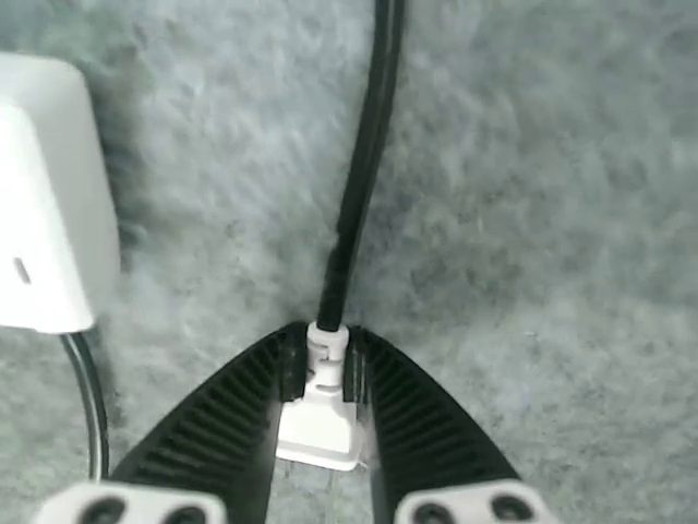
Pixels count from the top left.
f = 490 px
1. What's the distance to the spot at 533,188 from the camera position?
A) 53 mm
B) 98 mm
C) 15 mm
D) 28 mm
B)
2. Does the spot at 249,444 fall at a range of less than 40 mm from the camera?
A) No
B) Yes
A)
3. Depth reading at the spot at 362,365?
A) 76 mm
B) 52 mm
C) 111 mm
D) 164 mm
C)
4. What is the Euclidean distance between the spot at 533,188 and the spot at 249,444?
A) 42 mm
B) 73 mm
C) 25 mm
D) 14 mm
B)
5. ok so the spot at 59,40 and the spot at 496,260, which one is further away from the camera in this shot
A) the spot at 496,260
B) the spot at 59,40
A)
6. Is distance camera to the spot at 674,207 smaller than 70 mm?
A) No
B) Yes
A)
